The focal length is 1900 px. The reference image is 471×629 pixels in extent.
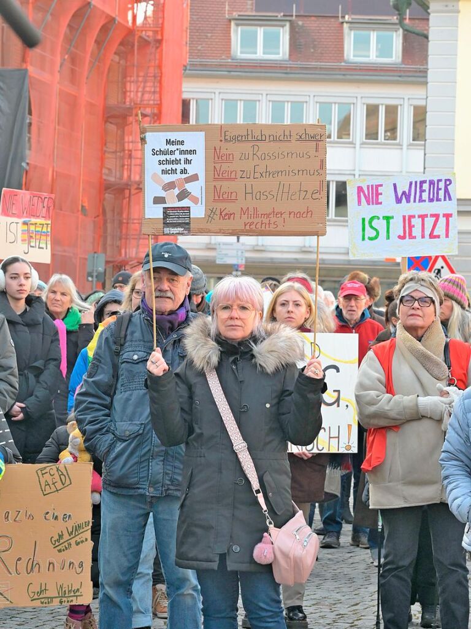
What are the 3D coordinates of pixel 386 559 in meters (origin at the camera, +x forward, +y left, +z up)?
(9.47, -0.75, -1.22)

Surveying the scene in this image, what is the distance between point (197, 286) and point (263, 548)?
19.9 ft

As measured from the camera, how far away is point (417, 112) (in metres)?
75.3

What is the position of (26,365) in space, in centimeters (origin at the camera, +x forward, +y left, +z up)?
(1287, 142, -35)

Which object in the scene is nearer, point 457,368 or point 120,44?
point 457,368

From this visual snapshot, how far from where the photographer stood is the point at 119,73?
4901cm

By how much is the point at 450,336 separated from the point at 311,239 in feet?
214

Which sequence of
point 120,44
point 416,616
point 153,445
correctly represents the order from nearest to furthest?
point 153,445, point 416,616, point 120,44

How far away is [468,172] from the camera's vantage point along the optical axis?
126 ft

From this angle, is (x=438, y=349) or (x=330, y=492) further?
(x=330, y=492)

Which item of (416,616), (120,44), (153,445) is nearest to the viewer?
(153,445)

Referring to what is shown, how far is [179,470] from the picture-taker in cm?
837

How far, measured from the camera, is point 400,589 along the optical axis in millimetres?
9410

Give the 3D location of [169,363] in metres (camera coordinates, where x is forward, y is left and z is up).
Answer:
(8.48, 0.29, -0.22)

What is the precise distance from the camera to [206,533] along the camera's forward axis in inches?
300

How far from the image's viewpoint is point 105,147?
50102 mm

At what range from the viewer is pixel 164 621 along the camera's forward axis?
10.9 metres

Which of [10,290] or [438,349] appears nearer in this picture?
[438,349]

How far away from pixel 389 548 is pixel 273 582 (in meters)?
1.87

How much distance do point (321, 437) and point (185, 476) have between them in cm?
470

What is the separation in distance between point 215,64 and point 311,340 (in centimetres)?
6363

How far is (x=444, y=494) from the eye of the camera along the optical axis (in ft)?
30.2

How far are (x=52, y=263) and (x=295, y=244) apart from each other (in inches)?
1405
